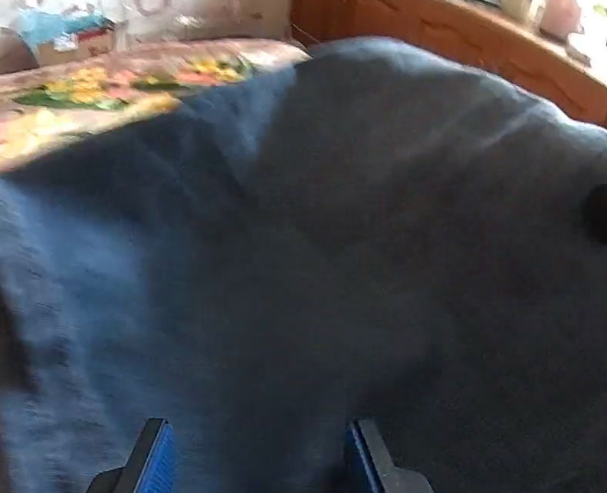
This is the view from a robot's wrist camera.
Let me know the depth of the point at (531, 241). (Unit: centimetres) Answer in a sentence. The estimated depth of the point at (531, 241) from the camera is 15.9 centimetres.
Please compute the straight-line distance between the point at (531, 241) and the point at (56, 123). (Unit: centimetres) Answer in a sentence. The vector from the point at (531, 241) to the point at (56, 123) has a length of 96.9 centimetres.
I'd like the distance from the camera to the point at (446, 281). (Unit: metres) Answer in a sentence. The point at (446, 281) sits 0.161 metres from the camera.
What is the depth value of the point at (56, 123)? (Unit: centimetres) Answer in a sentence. Relative to the camera, the point at (56, 123) sits at a depth of 87.9 centimetres.
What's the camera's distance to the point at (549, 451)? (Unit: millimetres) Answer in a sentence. The point at (549, 451) appears at a camera distance of 118 millimetres.
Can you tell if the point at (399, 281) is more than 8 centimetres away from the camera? Yes
